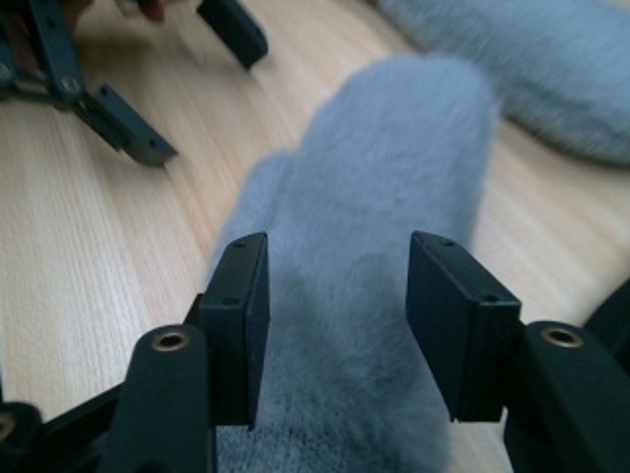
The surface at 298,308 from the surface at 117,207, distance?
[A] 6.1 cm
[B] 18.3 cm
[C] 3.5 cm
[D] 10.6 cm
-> [D]
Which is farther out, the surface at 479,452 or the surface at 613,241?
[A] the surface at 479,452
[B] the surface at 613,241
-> [B]
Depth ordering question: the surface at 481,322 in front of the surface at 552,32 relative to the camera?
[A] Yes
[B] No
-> [A]
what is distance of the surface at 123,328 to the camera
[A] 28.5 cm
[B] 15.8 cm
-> [B]
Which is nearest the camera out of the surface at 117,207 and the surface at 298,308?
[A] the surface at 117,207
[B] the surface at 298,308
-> [B]
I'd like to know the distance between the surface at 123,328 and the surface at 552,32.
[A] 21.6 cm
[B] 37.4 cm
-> [A]
